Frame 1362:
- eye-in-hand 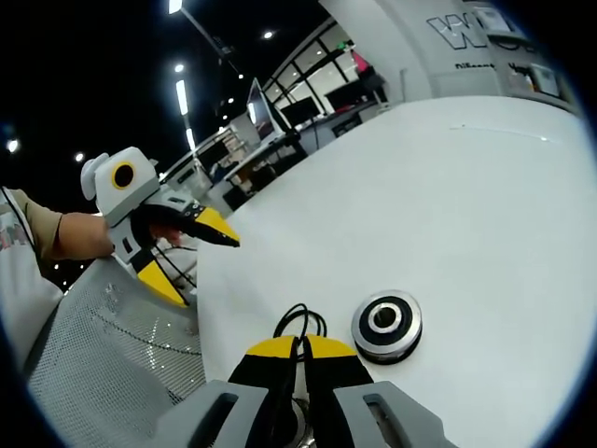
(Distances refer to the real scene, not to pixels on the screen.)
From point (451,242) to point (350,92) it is 115.4 inches.
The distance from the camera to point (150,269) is 4.8 inches.
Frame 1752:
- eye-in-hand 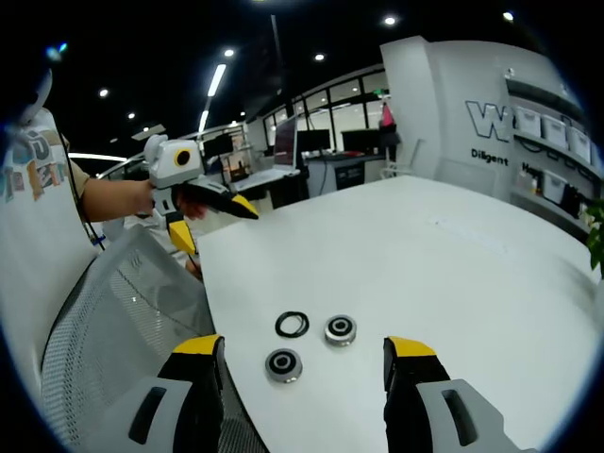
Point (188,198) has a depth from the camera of 10.8 inches.
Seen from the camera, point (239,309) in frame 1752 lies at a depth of 11.8 inches.
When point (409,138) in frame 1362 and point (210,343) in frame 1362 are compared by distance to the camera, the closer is point (210,343) in frame 1362.
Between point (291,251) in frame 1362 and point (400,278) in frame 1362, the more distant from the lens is point (291,251) in frame 1362.
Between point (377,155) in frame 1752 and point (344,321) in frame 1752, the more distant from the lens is point (377,155) in frame 1752.
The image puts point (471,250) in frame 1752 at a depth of 13.4 inches.
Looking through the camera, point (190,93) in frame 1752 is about 94.2 inches away.
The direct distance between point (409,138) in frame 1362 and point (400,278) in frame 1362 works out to 13.8 inches.
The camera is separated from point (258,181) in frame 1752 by 28.8 inches.
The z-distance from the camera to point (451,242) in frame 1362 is 5.0 inches.
